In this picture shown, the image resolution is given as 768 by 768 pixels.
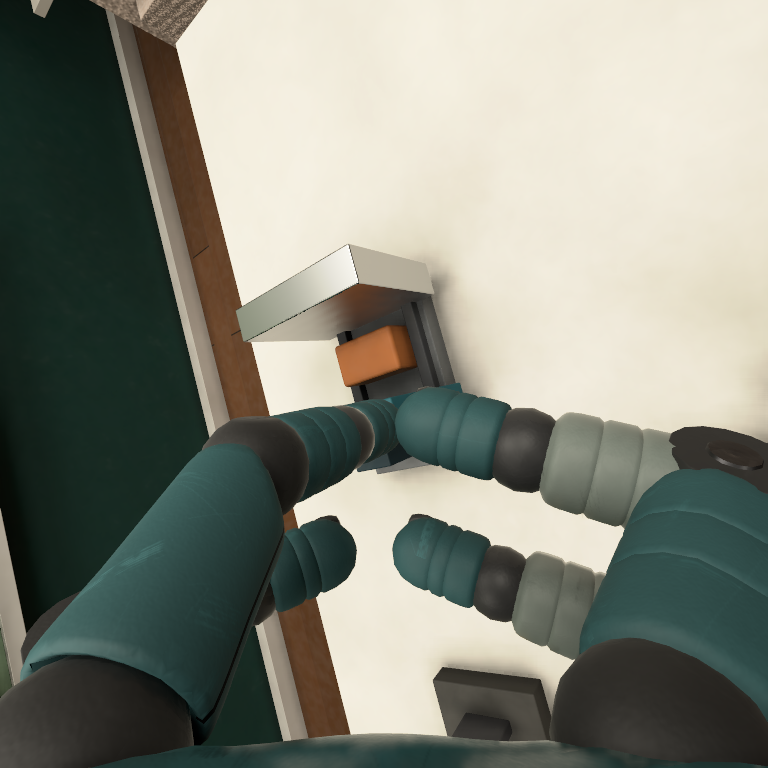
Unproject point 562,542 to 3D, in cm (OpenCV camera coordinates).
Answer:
(20.4, 18.1, 50.9)

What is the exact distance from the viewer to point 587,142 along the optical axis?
456 millimetres

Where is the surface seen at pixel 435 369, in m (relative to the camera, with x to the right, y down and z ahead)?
(0.063, -0.018, 0.547)

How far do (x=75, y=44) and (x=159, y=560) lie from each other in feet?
9.76

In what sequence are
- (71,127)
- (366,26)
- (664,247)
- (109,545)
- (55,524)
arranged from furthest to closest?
(71,127)
(109,545)
(55,524)
(366,26)
(664,247)

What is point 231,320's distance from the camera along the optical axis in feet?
6.76

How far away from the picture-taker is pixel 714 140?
39.9cm

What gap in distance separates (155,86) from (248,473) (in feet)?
9.38

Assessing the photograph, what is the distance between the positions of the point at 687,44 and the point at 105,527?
203.0cm

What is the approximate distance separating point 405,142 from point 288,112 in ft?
0.76

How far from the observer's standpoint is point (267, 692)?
79.43 inches

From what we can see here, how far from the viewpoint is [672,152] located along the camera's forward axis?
41.7 cm

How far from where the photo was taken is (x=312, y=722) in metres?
2.01

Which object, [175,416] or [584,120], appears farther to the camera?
[175,416]

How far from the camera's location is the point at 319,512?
726 mm

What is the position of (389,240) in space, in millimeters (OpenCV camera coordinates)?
(7, -194, 601)

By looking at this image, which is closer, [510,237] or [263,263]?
[510,237]

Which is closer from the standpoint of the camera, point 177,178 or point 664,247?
point 664,247

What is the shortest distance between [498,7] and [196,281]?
199.2cm

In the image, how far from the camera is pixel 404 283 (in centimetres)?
48.3

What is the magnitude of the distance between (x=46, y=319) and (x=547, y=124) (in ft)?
6.29

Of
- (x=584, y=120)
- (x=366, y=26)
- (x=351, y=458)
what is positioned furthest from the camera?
(x=366, y=26)

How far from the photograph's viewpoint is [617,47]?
0.43m
